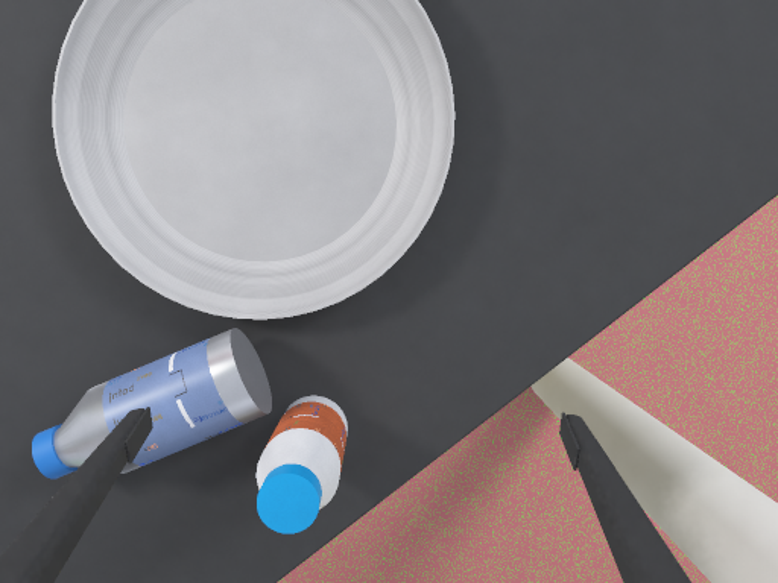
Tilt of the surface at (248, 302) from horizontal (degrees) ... 34°
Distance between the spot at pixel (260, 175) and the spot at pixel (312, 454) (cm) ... 17.6 centimeters
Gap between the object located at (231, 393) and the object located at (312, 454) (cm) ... 0.8 centimeters
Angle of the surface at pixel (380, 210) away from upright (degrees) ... 64°
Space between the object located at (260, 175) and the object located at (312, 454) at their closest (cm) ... 5.6 centimeters
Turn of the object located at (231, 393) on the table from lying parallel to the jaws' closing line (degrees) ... 23°
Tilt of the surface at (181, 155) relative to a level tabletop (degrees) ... 0°
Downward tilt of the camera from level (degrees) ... 85°
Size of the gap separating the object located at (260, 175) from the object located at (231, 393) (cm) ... 0.6 centimeters
